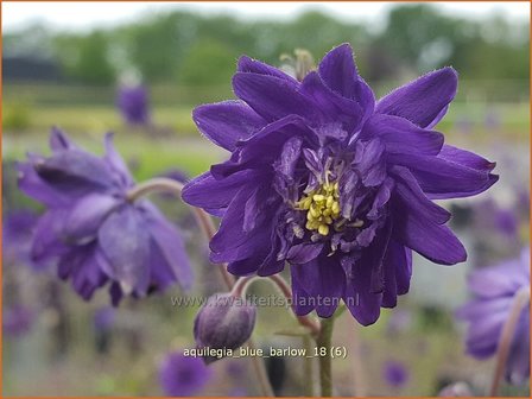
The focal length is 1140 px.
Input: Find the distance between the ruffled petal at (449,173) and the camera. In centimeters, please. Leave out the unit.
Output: 18.4
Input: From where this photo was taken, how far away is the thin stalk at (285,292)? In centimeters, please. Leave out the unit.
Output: 20.0
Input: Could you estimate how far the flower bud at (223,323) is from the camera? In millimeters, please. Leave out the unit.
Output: 207
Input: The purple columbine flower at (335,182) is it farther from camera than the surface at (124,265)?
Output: No.
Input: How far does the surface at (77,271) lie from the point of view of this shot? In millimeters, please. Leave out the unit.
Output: 248
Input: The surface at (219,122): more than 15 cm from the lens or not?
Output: Yes.
